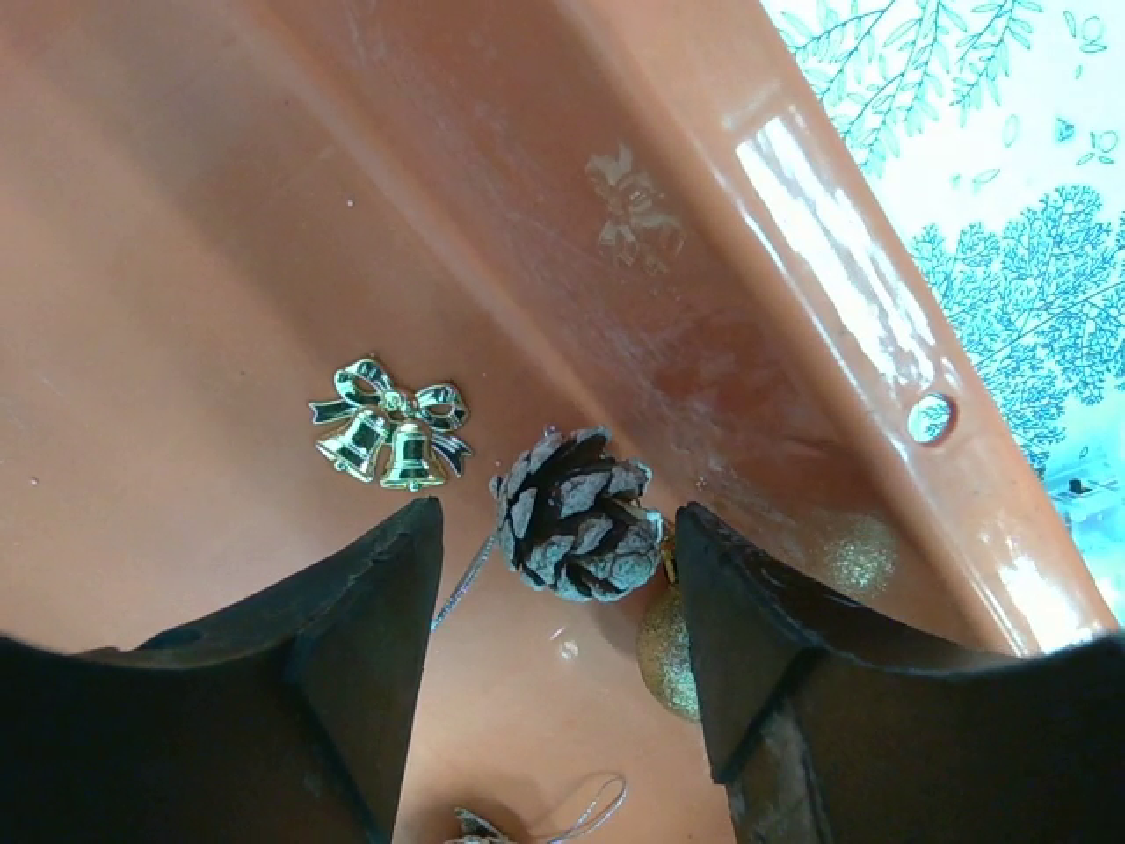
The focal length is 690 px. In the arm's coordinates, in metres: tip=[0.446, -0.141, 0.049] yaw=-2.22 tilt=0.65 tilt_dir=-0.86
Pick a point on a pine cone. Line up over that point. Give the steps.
Pine cone: pixel (575, 535)
Where the gripper would land: (556, 517)
Gap right in the image ≈ 0.003 m
Gap up in the image ≈ -0.002 m
Image right, in the arm's axes = (cos(yaw), sin(yaw)) = (cos(-2.22), sin(-2.22)) = (-0.605, -0.797)
Image up, in the arm's axes = (-sin(yaw), cos(yaw)) = (0.797, -0.605)
Move = gap right × image right + gap up × image up = 0.003 × (-0.605, -0.797) + (-0.002) × (0.797, -0.605) = (-0.003, -0.001) m
Target = tip + move = (0.446, -0.141) + (-0.003, -0.001) = (0.443, -0.142) m
Length of the move = √((-0.003)² + (-0.001)²) = 0.003 m
Lined up to begin with (within 0.02 m)? 0.003 < 0.02, so yes
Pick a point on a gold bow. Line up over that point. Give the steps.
Gold bow: pixel (435, 405)
Where the gripper would land: (556, 517)
Gap right in the image ≈ -0.027 m
Gap up in the image ≈ 0.020 m
Image right, in the arm's axes = (cos(yaw), sin(yaw)) = (cos(-2.22), sin(-2.22)) = (-0.605, -0.797)
Image up, in the arm's axes = (-sin(yaw), cos(yaw)) = (0.797, -0.605)
Move = gap right × image right + gap up × image up = -0.027 × (-0.605, -0.797) + 0.020 × (0.797, -0.605) = (0.032, 0.009) m
Target = tip + move = (0.446, -0.141) + (0.032, 0.009) = (0.478, -0.132) m
Length of the move = √(0.032² + 0.009²) = 0.033 m
Lined up to begin with (within 0.02 m)? 0.033 ≥ 0.02, so no
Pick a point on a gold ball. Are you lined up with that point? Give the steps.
Gold ball: pixel (661, 640)
Where the gripper would land: (556, 517)
Gap right in the image ≈ 0.029 m
Gap up in the image ≈ -0.038 m
Image right, in the arm's axes = (cos(yaw), sin(yaw)) = (cos(-2.22), sin(-2.22)) = (-0.605, -0.797)
Image up, in the arm's axes = (-sin(yaw), cos(yaw)) = (0.797, -0.605)
Move = gap right × image right + gap up × image up = 0.029 × (-0.605, -0.797) + (-0.038) × (0.797, -0.605) = (-0.048, 0.000) m
Target = tip + move = (0.446, -0.141) + (-0.048, 0.000) = (0.398, -0.141) m
Length of the move = √((-0.048)² + 0.000²) = 0.048 m
Lined up (within 0.02 m)? 0.048 ≥ 0.02, so no
